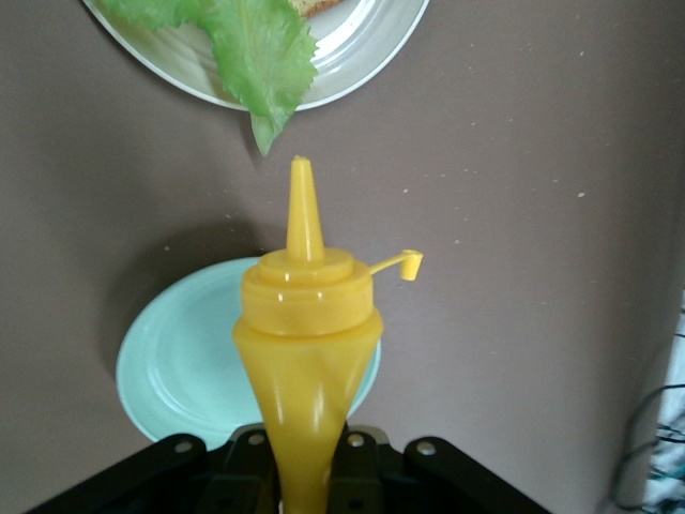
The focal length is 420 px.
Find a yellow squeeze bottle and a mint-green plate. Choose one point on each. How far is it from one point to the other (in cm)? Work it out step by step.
Yellow squeeze bottle: at (307, 329), depth: about 11.4 cm
Mint-green plate: at (182, 379), depth: about 32.4 cm
Offset in the image plane: about 14.0 cm
Depth offset = 32.4 - 11.4 = 21.0 cm
Total distance = sqrt(offset in the image plane^2 + depth offset^2) = sqrt(14.0^2 + 21.0^2) = 25.2 cm
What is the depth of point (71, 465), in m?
0.339
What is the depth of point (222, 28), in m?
0.200
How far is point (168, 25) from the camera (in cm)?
20.8
